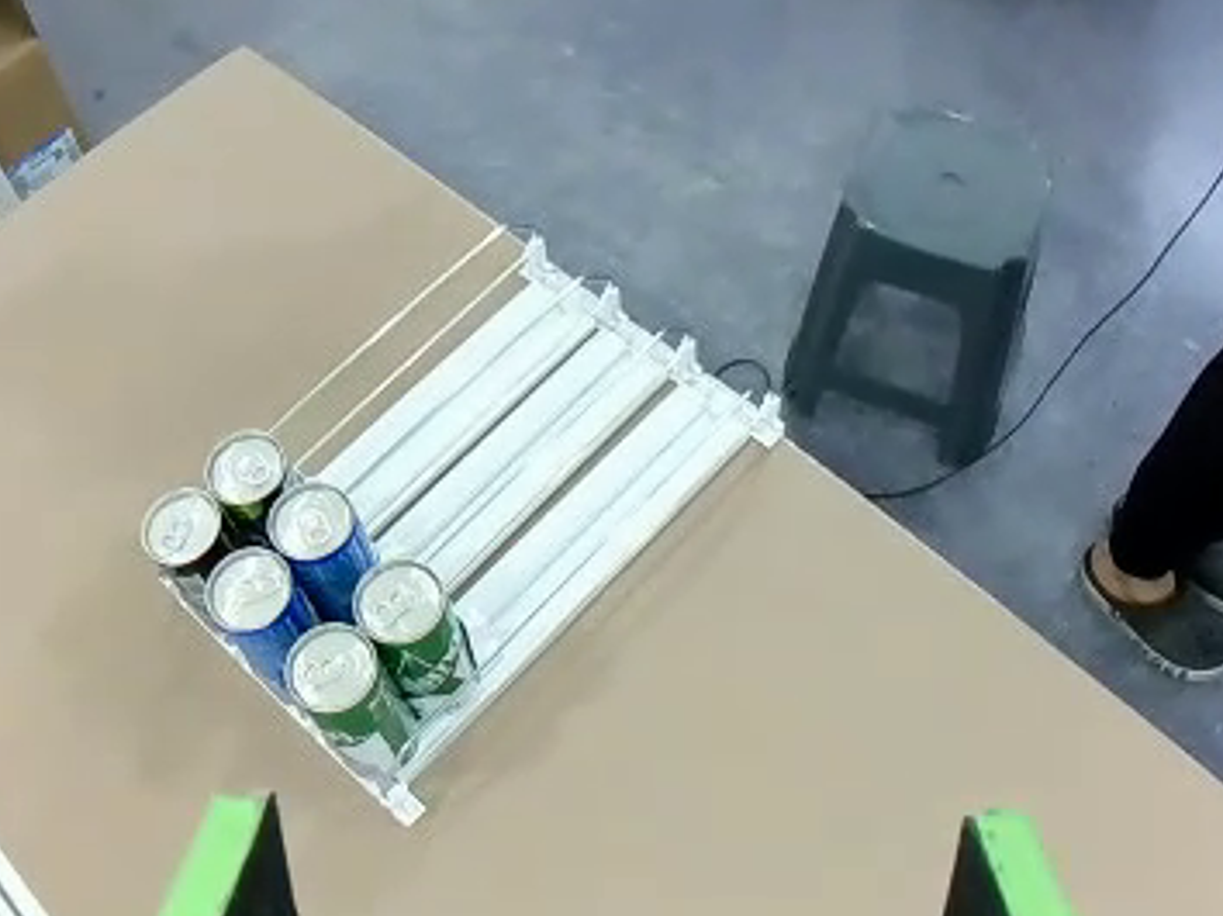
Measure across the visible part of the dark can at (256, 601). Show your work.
Physical size: about 6.0 cm
Opposite edges: (222, 564), (292, 640)
Size in pixels = sqrt((292 - 222)^2 + (640 - 564)^2) = 103 px
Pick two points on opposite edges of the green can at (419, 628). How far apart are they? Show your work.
Physical size: about 4.6 cm
Opposite edges: (379, 653), (450, 610)
Size in pixels = sqrt((450 - 379)^2 + (653 - 610)^2) = 83 px
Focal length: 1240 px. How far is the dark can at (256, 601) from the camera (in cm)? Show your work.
Depth = focal length * physical size / size in pixels = 1240 * 6.0 / 103 = 72.2 cm
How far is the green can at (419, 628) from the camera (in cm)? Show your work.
Depth = focal length * physical size / size in pixels = 1240 * 4.6 / 83 = 68.7 cm
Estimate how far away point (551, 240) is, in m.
2.111
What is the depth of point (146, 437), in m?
0.909
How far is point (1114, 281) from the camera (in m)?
2.013
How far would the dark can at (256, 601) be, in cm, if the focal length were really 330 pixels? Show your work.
Depth = focal length * physical size / size in pixels = 330 * 6.0 / 103 = 19.2 cm
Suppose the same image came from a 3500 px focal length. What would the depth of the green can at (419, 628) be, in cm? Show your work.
Depth = focal length * physical size / size in pixels = 3500 * 4.6 / 83 = 194.0 cm
